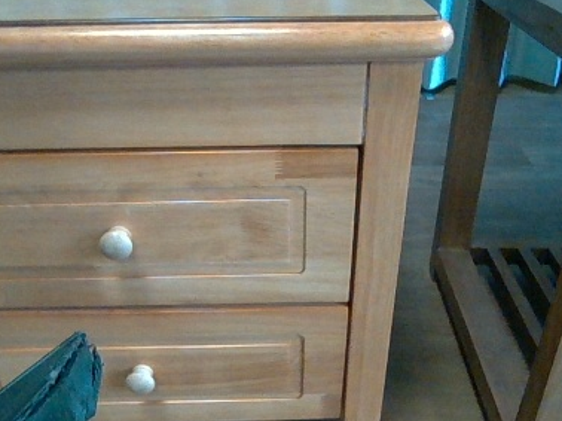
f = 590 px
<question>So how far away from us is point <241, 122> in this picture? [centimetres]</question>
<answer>41.9</answer>
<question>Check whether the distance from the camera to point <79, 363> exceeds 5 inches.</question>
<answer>Nope.</answer>
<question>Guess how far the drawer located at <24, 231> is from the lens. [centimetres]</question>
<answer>45.9</answer>
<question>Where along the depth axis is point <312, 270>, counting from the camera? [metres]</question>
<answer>0.488</answer>
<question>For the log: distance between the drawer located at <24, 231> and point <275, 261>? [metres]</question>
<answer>0.199</answer>
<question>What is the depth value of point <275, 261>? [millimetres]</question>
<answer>482</answer>
